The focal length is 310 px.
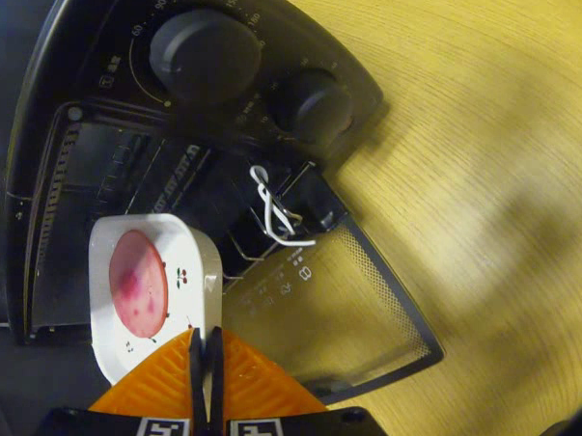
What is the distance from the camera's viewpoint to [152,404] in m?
0.074

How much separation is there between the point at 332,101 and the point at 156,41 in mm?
73

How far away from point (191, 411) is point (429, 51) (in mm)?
228

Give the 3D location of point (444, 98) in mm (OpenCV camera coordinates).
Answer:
(91, -72, 146)

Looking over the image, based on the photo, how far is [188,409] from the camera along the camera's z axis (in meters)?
0.075

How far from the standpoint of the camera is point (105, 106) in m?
0.083

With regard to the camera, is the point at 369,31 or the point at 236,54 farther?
the point at 369,31

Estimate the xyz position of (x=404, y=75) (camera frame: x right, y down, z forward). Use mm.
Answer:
(75, -95, 161)

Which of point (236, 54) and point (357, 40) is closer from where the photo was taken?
point (236, 54)

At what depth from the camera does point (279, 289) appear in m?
0.207

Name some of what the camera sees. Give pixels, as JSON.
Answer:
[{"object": "pink food slice", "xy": [138, 283]}, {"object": "toaster oven", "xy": [169, 141]}, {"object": "white plate", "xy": [130, 334]}]

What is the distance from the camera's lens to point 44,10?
10.17 inches

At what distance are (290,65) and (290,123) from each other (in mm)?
28

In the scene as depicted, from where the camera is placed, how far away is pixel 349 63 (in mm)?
127

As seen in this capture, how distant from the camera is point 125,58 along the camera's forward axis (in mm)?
73

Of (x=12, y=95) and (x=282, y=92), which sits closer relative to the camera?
(x=282, y=92)

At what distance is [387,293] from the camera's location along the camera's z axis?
15.9cm

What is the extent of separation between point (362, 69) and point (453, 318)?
0.148 metres
